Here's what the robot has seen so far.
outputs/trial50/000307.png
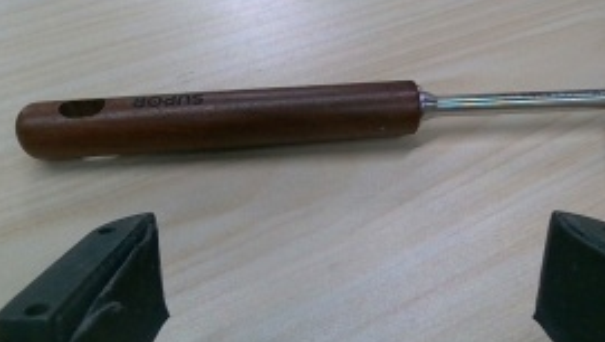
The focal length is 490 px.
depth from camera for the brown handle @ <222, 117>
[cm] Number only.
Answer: 15.3
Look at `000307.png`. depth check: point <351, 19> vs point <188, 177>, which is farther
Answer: point <351, 19>
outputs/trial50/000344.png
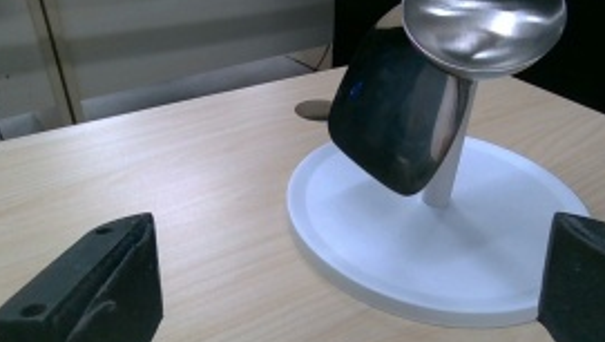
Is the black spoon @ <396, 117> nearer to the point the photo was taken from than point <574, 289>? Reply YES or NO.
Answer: NO
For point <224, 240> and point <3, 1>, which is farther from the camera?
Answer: point <3, 1>
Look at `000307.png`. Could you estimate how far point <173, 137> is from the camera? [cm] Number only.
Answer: 15.4
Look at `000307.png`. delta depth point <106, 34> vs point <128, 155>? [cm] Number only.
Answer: 3.4
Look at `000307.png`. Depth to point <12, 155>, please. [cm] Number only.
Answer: 16.5
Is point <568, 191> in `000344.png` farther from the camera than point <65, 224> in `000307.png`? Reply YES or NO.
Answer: YES
